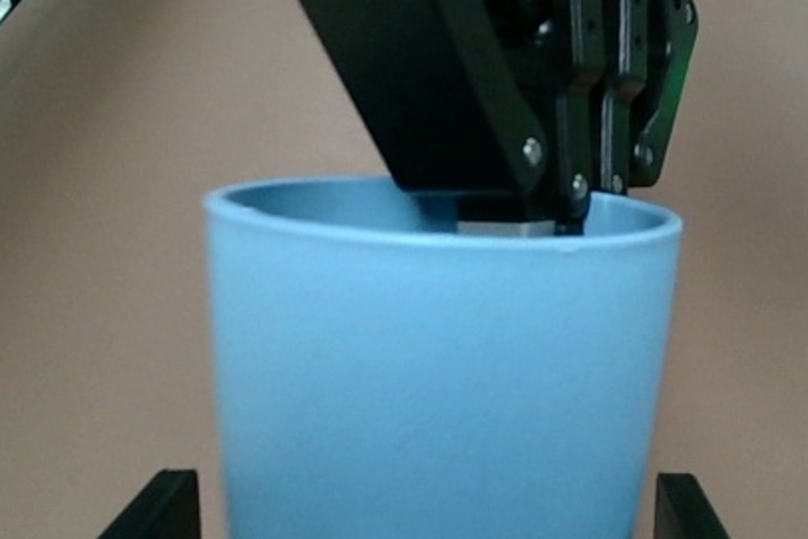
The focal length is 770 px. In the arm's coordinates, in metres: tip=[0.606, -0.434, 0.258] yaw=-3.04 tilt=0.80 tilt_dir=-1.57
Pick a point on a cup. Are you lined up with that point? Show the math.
Cup: at (436, 390)
Going straight down, the gripper lands at: (431, 486)
Error right in the image: about -0.001 m
Error up in the image: about -0.001 m
Image right, in the arm's axes = (cos(yaw), sin(yaw)) = (cos(-3.04), sin(-3.04)) = (-0.995, -0.101)
Image up, in the arm's axes = (-sin(yaw), cos(yaw)) = (0.101, -0.995)
Move = error right * image right + error up * image up = -0.001 * (-0.995, -0.101) + (-0.001) * (0.101, -0.995) = (0.001, 0.001) m
Goal = tip + move = (0.606, -0.434) + (0.001, 0.001) = (0.607, -0.433) m
Length of the move = sqrt(0.001^2 + 0.001^2) = 0.001 m
Lined up (within 0.02 m)? 0.001 < 0.02, so yes
